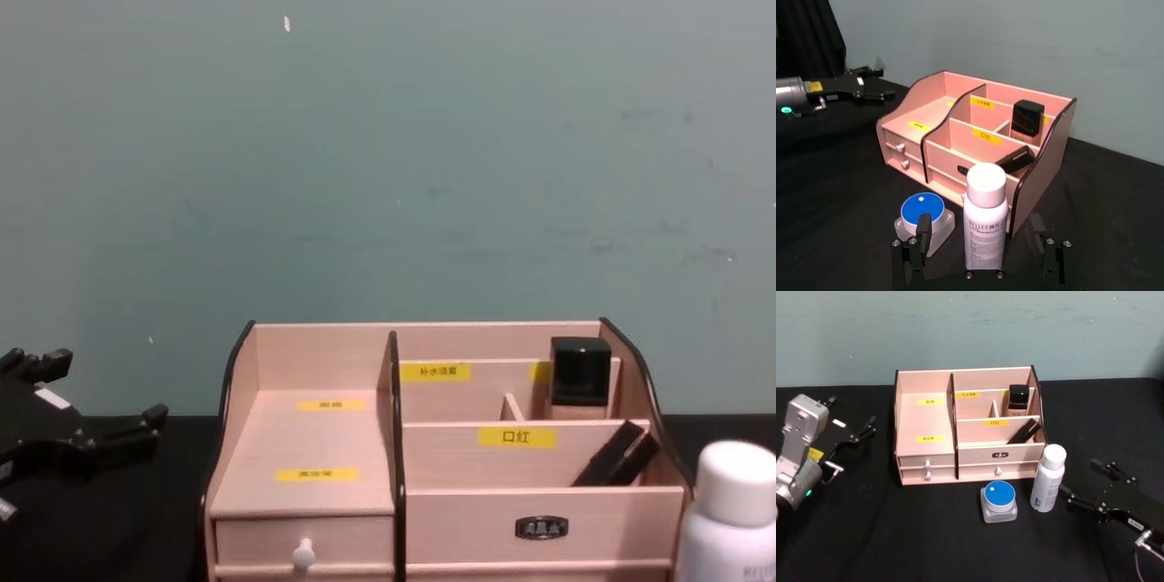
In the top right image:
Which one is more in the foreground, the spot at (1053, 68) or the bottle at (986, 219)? The bottle at (986, 219).
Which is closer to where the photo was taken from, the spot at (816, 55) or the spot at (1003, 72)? The spot at (1003, 72).
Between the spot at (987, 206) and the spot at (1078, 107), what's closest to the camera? The spot at (987, 206).
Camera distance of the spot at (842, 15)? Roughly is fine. 35 inches.
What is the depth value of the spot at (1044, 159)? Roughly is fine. 13 inches.
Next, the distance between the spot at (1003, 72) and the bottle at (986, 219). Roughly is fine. 18 inches.
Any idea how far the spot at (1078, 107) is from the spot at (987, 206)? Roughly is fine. 15 inches.
